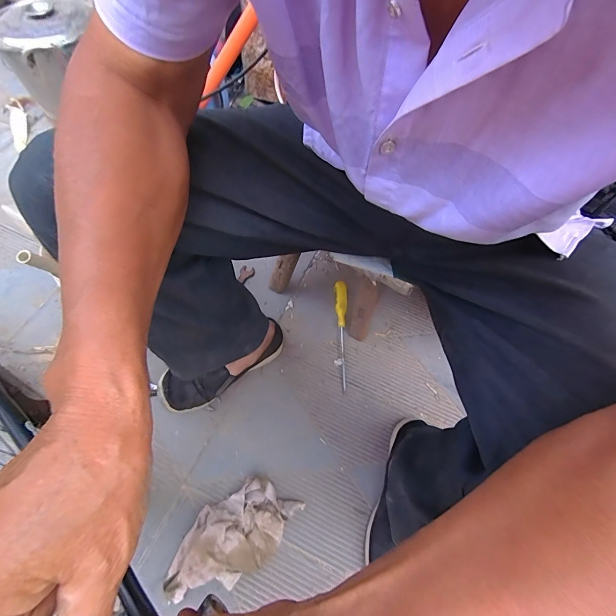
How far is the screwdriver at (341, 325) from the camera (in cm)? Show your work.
Opposite edges: (343, 281), (343, 392)
True size across the line of sight ≈ 24.3 cm
Size in pixels = 392 − 281 = 111 px
Focal length ≈ 330 px
Distance from the camera = focal length × true size ÷ size in pixels = 330 × 24.3 ÷ 111 = 72.2 cm
